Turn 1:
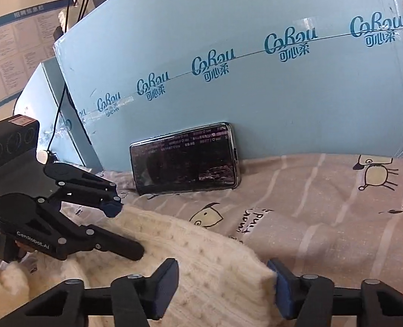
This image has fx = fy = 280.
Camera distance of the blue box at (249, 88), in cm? 29.3 centimeters
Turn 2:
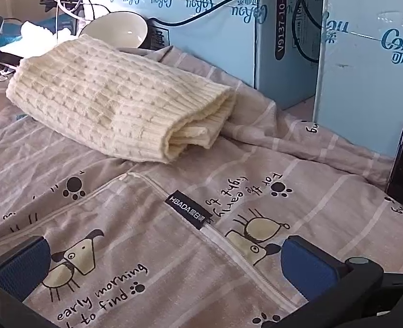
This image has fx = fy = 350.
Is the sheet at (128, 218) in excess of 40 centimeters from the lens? no
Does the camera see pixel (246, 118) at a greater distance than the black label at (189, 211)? yes
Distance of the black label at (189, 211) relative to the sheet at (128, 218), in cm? 5.1 centimeters
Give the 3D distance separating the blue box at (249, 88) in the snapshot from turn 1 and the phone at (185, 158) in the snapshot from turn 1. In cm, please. 11.7 centimeters
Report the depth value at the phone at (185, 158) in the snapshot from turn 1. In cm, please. 35.0 centimeters
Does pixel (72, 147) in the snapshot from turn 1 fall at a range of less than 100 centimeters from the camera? yes
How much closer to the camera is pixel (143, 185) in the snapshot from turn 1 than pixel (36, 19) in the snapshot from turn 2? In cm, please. 142.9 centimeters
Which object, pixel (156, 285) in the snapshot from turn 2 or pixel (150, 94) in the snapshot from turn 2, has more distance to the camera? pixel (150, 94) in the snapshot from turn 2
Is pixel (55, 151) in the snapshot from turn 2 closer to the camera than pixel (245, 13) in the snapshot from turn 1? no
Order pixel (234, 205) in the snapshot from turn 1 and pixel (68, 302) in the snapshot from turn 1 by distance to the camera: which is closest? pixel (68, 302) in the snapshot from turn 1
